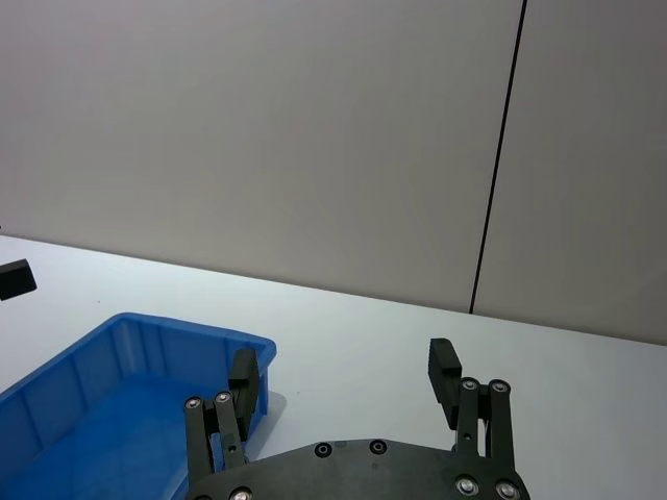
Q1. How far does the camera sit from the spot at (441, 328)? Use a full sentence.
A1. The z-distance from the camera to the spot at (441, 328) is 533 mm.

Q2. How far back from the lens is the spot at (140, 58)? Use a full sentence.
A2. The distance between the lens and the spot at (140, 58) is 578 mm.

Q3. The spot at (375, 456) or the spot at (436, 186): which one is nearer the camera? Use a full sentence.
A3. Depth-wise, of the spot at (375, 456) and the spot at (436, 186), the nearer is the spot at (375, 456).

Q4. Find the real distance, not the image one, between the spot at (436, 186) and the spot at (624, 347). Use a full sentence.
A4. Going straight from the spot at (436, 186) to the spot at (624, 347) covers 301 mm.

Q5. Can you measure the spot at (140, 58) to the spot at (375, 456)? Use a full sentence.
A5. Going straight from the spot at (140, 58) to the spot at (375, 456) covers 641 mm.

Q6. In this picture, how far from the camera is the spot at (562, 127)? Use a full sentence.
A6. The distance from the camera to the spot at (562, 127) is 455 mm.

Q7. What depth would a depth sensor at the camera report for the spot at (292, 484)? Use a full sentence.
A7. The scene depth at the spot at (292, 484) is 96 mm.

